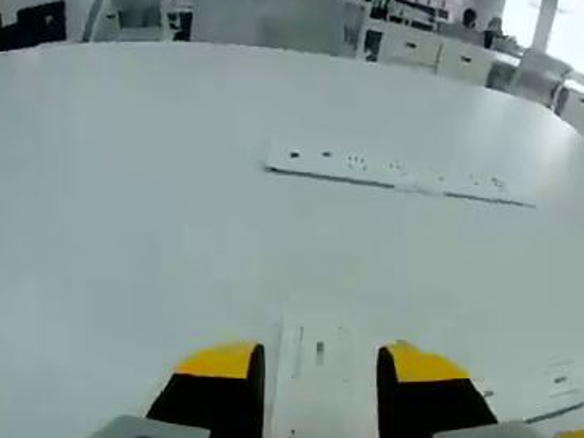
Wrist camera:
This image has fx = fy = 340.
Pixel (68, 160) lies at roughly 10.5in from the camera.
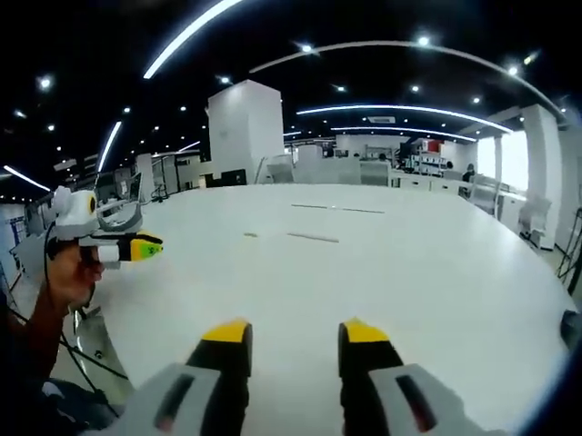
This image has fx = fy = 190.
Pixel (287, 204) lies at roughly 25.1in from the camera.
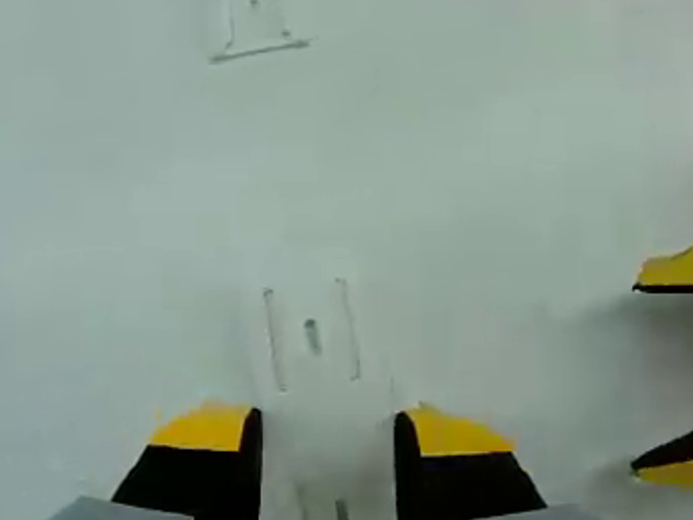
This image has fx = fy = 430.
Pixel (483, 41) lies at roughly 6.1in from the camera.
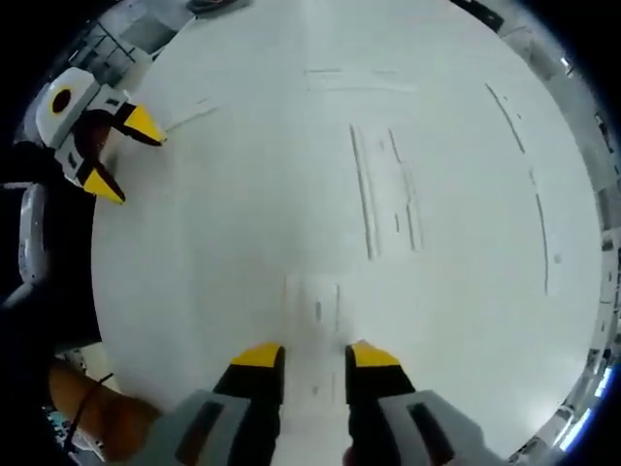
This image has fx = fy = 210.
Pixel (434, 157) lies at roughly 5.2in from the camera.
